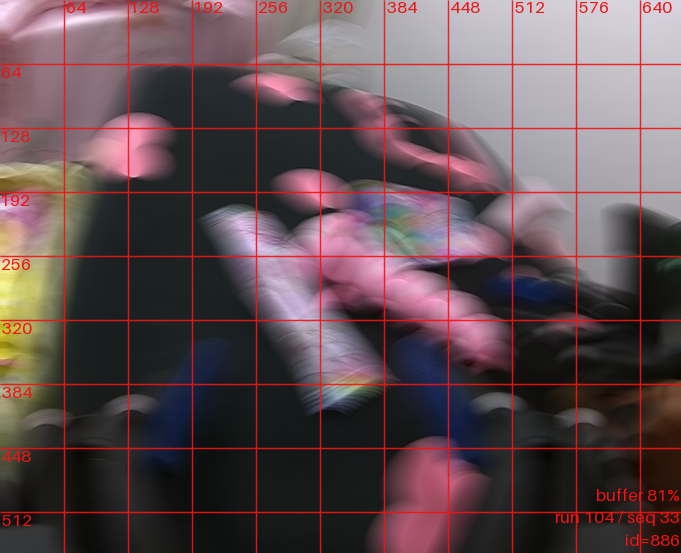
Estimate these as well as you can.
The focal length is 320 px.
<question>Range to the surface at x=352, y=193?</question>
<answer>9.6 inches.</answer>
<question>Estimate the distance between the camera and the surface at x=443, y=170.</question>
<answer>13.9 inches.</answer>
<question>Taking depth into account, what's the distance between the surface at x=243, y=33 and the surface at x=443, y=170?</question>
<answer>13.3 inches.</answer>
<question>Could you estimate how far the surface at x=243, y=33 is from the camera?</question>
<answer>13.1 inches.</answer>
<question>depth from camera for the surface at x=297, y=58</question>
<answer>70.2 inches.</answer>
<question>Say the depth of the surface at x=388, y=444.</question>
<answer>5.4 inches.</answer>
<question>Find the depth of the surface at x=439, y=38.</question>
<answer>37.2 inches.</answer>
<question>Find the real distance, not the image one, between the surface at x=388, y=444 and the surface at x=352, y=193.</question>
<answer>7.2 inches.</answer>
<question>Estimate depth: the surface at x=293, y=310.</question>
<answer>5.6 inches.</answer>
